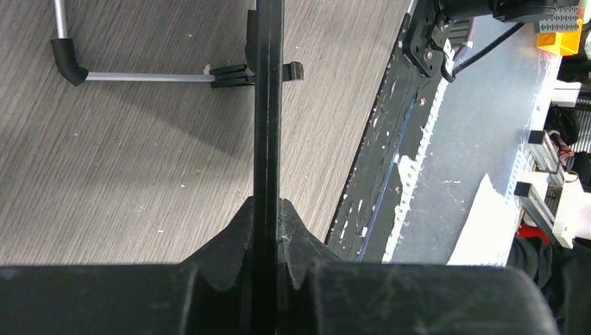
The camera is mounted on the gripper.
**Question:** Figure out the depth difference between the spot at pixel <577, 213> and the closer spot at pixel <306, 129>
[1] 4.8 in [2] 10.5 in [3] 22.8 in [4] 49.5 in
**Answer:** [3] 22.8 in

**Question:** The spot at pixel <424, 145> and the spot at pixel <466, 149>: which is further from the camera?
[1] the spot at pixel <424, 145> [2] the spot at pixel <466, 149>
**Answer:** [2] the spot at pixel <466, 149>

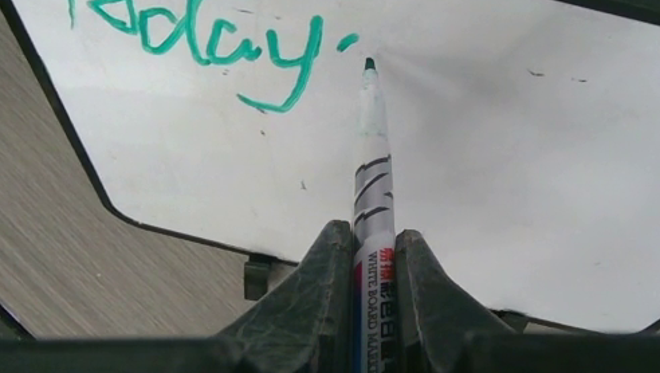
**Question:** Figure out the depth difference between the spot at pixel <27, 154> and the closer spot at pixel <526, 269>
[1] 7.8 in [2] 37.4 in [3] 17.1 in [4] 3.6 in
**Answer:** [4] 3.6 in

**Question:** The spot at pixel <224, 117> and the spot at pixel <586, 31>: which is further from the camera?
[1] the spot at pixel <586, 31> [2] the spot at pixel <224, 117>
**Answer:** [2] the spot at pixel <224, 117>

